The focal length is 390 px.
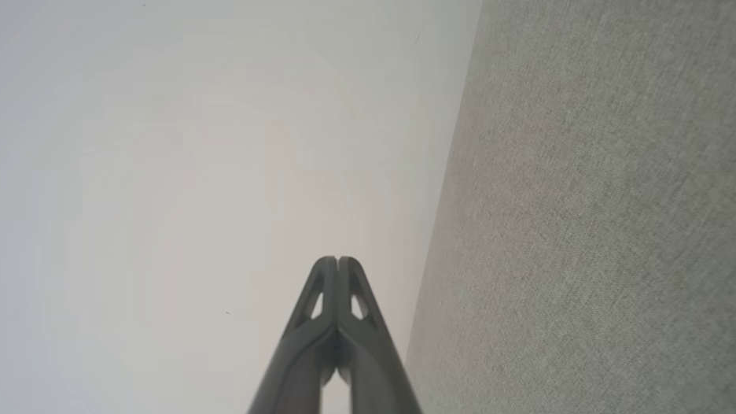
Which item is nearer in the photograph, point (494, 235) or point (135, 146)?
point (494, 235)

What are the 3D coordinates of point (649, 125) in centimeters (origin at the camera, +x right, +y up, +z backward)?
(10.6, 3.1, -15.5)

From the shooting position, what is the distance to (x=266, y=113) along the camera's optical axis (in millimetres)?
481

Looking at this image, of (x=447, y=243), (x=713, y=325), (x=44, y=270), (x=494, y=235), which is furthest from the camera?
(x=44, y=270)

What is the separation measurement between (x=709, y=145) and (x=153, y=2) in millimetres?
493

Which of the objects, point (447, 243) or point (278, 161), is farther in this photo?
point (278, 161)

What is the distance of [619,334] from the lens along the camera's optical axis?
0.558ft

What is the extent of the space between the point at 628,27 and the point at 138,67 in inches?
18.41

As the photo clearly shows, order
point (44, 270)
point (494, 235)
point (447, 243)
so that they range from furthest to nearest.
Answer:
1. point (44, 270)
2. point (447, 243)
3. point (494, 235)

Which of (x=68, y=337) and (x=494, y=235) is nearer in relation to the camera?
(x=494, y=235)

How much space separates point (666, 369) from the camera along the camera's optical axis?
5.89 inches

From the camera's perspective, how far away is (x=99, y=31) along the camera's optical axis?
0.407 meters

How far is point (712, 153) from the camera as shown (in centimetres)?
13.2

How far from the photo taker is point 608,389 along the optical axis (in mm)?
176

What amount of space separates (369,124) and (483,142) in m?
0.223

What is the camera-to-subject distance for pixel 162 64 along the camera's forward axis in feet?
1.428

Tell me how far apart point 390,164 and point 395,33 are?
0.165m

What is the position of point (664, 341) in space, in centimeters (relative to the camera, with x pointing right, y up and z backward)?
(10.8, -4.9, -15.0)

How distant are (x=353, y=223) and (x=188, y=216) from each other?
9.04 inches

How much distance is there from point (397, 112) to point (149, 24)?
31.2cm

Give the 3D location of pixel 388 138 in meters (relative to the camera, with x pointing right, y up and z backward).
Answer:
(0.026, 0.090, -0.518)

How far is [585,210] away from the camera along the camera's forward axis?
18.9 centimetres

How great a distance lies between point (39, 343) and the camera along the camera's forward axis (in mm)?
552
